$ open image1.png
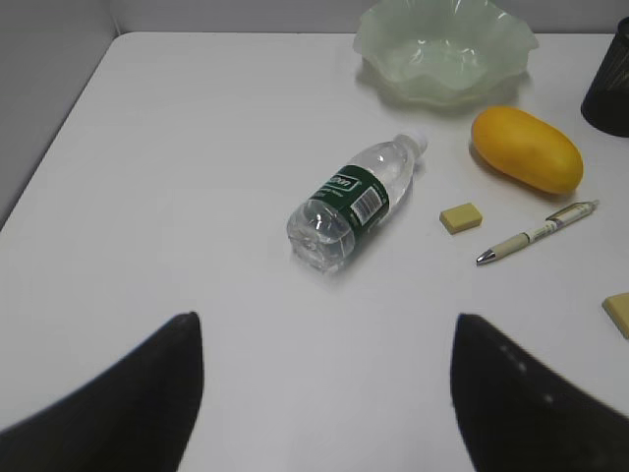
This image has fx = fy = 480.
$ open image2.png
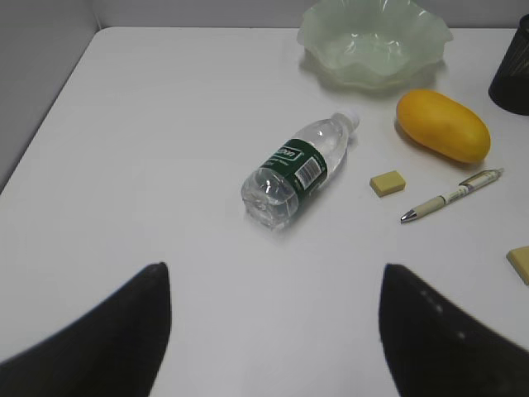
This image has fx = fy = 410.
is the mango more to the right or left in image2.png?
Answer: right
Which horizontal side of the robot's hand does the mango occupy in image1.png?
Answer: right
